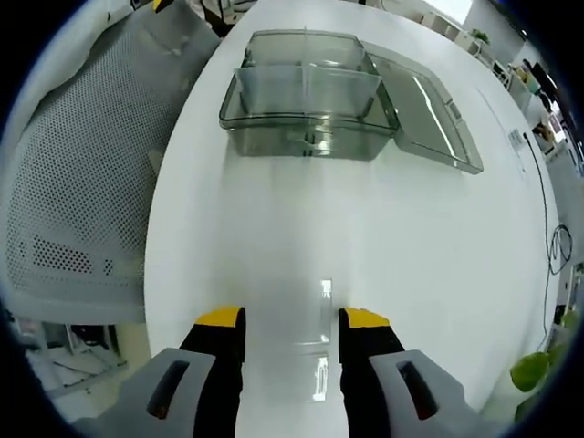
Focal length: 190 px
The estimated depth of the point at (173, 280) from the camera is 12.5cm.
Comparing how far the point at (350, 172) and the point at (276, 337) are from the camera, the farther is the point at (350, 172).
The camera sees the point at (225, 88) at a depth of 17.0cm.
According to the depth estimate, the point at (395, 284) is 12.4cm from the camera.
